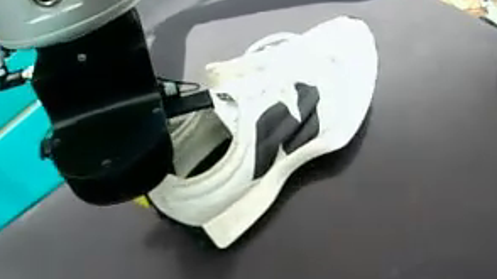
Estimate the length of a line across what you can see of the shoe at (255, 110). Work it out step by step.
Real span ≈ 12.3 cm
Edge pixels: (216, 65), (302, 165)
Span in pixels = √((302 − 216)² + (165 − 65)²) = 132 px
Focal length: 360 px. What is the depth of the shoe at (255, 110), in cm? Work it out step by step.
Depth = focal length × real span ÷ span in pixels = 360 × 12.3 ÷ 132 = 33.5 cm
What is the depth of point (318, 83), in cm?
32.1
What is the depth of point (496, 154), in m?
0.31
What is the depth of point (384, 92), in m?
0.42
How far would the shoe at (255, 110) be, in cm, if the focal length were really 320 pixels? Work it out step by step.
Depth = focal length × real span ÷ span in pixels = 320 × 12.3 ÷ 132 = 29.8 cm
